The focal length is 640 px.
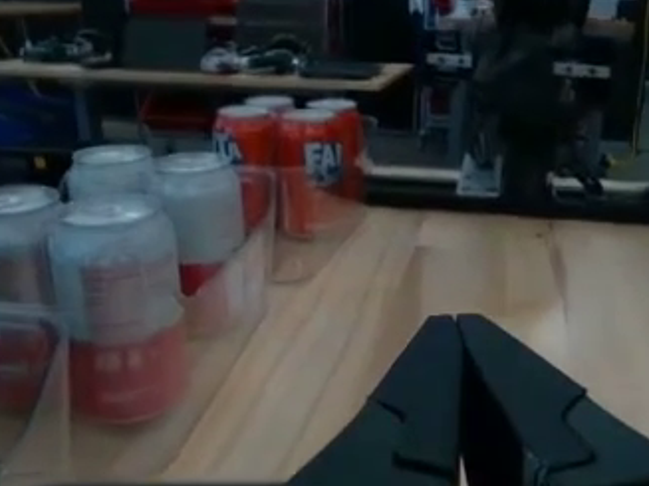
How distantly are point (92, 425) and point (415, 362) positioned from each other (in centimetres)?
34.1

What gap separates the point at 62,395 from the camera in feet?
1.12

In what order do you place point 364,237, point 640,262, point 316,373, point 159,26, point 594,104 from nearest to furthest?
1. point 316,373
2. point 594,104
3. point 640,262
4. point 364,237
5. point 159,26

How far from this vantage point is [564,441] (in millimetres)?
62

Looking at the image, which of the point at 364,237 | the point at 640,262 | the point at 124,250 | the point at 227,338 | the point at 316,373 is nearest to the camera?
the point at 124,250

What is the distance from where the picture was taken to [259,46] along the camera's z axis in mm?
2896

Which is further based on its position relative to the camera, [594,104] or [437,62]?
[437,62]

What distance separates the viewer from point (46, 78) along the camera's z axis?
9.241 feet

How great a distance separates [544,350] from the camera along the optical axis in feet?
1.47

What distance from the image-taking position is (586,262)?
0.59 meters

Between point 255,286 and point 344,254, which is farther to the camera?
point 344,254

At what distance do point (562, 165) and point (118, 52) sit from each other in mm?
2664

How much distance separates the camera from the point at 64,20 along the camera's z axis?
142.84 inches

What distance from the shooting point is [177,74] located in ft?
8.86

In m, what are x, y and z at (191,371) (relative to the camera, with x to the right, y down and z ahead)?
(-0.087, 0.086, 0.442)

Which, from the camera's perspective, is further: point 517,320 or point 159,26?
point 159,26

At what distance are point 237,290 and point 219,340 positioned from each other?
1.49 inches

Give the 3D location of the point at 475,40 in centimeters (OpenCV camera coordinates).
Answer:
(13.4, -17.9, 55.6)

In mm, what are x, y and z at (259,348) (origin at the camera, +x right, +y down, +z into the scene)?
(-45, 75, 466)

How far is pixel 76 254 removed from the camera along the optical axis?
352 millimetres

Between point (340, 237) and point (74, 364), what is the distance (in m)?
0.34

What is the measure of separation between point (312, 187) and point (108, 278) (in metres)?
0.29

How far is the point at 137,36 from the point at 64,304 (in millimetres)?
2725
